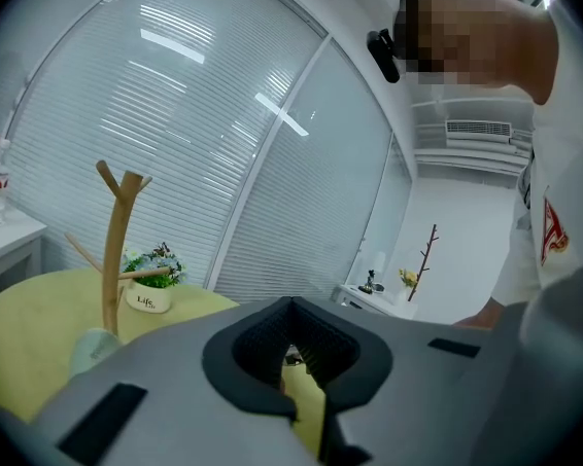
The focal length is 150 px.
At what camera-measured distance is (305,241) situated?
89.3 centimetres

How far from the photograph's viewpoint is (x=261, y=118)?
0.569 meters

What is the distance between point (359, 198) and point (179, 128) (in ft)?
3.837

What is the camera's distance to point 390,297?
1320 millimetres

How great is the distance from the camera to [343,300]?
1.210 metres

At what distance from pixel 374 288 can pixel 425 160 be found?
6.694 feet

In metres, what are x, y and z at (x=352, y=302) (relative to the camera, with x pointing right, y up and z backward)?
(0.488, -0.566, -1.156)

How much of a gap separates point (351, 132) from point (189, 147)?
978 mm

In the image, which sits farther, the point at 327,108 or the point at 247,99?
the point at 327,108

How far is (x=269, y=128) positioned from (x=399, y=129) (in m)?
1.638

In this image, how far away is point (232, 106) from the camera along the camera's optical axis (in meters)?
0.488

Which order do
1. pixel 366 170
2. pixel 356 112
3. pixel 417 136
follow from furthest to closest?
pixel 417 136 → pixel 366 170 → pixel 356 112

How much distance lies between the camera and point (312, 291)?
106.9 cm

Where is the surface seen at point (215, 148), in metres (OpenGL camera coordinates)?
(-0.291, 0.321, -0.511)

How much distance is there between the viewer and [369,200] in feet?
3.975

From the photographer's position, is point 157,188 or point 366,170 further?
point 366,170

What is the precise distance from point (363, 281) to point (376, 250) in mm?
359

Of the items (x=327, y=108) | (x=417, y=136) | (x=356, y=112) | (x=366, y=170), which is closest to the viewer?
(x=327, y=108)

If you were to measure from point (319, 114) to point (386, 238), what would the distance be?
60.35 inches

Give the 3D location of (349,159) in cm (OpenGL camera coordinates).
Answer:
(39.5, 49.0, -94.7)

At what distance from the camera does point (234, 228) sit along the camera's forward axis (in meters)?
0.610

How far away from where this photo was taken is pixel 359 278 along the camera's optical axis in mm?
1463

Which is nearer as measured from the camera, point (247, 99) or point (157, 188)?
point (157, 188)
